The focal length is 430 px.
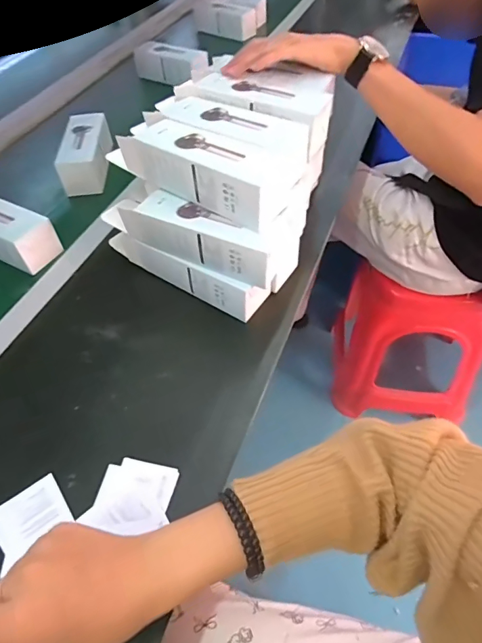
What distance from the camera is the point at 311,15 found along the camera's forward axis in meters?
1.431

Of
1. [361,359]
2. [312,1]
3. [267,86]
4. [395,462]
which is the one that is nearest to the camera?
[395,462]

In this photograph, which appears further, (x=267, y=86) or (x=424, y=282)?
(x=424, y=282)

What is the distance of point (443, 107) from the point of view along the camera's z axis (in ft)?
1.660

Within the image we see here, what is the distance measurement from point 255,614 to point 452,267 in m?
0.668

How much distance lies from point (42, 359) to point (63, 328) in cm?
4.9

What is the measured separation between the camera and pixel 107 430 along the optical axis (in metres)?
0.442

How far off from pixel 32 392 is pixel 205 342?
0.656 feet

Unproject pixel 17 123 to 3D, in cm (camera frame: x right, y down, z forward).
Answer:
(-44.4, -39.3, 84.7)

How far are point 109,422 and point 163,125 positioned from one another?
32.9 centimetres

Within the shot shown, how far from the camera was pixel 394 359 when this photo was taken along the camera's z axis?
1.359 metres

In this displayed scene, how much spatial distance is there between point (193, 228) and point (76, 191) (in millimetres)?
344

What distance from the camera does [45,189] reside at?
0.916 metres

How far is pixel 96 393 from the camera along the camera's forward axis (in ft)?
1.543

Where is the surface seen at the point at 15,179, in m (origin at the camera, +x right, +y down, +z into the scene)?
(-0.456, -0.288, 0.863)

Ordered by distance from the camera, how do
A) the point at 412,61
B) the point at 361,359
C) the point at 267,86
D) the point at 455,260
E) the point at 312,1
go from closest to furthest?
the point at 267,86, the point at 455,260, the point at 361,359, the point at 412,61, the point at 312,1

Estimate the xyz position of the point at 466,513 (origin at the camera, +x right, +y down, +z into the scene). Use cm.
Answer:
(13.0, 11.0, 24.5)

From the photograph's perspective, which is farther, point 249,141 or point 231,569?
point 249,141

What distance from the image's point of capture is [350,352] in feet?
3.794

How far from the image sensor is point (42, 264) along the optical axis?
23.34 inches

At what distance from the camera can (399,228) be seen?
819mm

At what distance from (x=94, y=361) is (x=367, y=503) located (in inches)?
13.29
